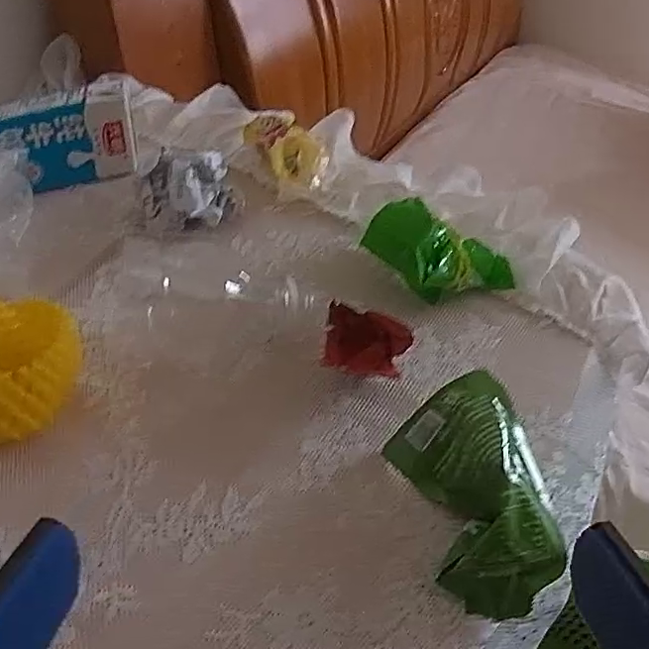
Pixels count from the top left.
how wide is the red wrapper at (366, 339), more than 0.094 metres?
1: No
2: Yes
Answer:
1: No
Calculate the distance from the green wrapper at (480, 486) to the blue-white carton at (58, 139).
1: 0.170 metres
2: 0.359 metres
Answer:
2: 0.359 metres
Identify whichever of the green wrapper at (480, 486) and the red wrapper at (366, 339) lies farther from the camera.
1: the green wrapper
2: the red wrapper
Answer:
2: the red wrapper
